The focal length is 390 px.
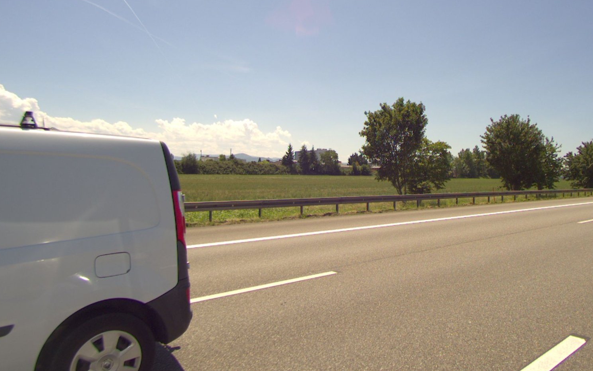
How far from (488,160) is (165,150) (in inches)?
1672

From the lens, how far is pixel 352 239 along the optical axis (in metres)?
9.64

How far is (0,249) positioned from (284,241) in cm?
732

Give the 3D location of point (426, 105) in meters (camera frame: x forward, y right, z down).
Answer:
(27.66, 9.38, -5.50)

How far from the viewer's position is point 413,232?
430 inches

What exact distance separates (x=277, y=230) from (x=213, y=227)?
223 cm

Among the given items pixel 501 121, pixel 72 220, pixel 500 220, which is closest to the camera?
pixel 72 220

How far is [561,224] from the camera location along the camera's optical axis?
40.6 ft

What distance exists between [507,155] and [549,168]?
7.13 meters

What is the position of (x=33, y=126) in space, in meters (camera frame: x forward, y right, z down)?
(2.62, -1.68, -0.36)

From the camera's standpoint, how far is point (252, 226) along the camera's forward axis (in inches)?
485

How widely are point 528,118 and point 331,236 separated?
35.9 meters

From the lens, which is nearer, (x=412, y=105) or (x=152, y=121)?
(x=152, y=121)

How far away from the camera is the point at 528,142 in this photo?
123 ft

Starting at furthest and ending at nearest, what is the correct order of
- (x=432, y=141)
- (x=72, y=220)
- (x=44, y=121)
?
(x=432, y=141), (x=44, y=121), (x=72, y=220)

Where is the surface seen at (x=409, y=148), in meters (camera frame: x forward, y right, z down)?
(27.58, 8.05, -2.54)

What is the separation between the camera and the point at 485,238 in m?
9.69

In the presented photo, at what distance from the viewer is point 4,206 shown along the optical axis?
2.45 metres

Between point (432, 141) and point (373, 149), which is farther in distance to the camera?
point (432, 141)

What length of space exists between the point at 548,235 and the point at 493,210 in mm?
8466

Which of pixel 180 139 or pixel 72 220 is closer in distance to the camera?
pixel 72 220

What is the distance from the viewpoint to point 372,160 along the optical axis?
28.9m

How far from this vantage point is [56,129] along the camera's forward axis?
8.86 ft
